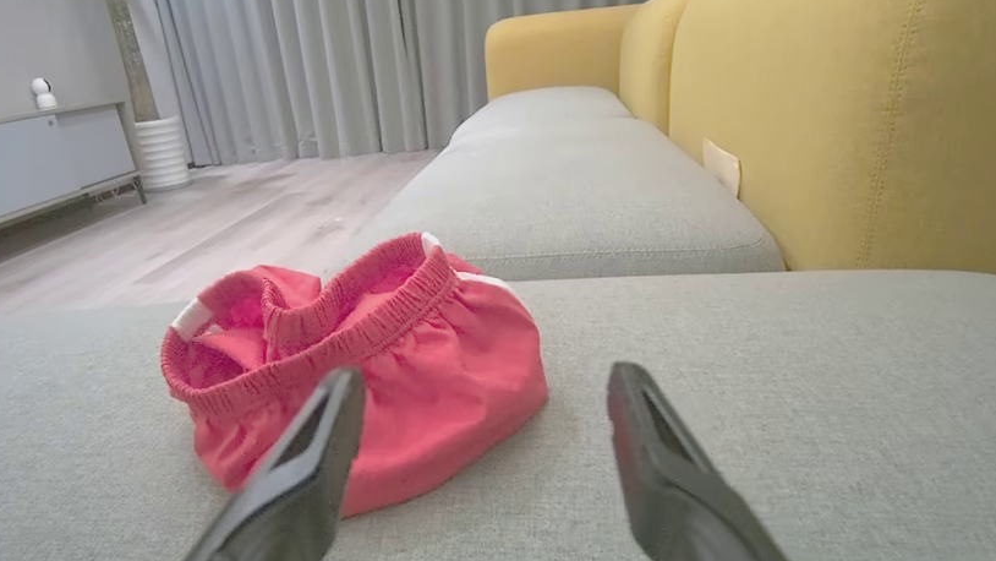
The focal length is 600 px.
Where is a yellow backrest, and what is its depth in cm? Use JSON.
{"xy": [941, 69], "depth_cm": 51.6}
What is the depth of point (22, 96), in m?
2.735
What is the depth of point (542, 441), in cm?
29.2
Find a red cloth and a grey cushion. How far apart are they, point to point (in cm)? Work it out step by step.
Red cloth: pixel (412, 320), depth ≈ 26.8 cm
Grey cushion: pixel (984, 448), depth ≈ 26.6 cm
Gap across the image ≈ 26.5 cm
Depth gap = 26.8 - 26.6 = 0.2 cm
Distance = sqrt(gap across the image^2 + depth gap^2) = sqrt(26.5^2 + 0.2^2) = 26.5 cm
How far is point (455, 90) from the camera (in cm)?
374.0
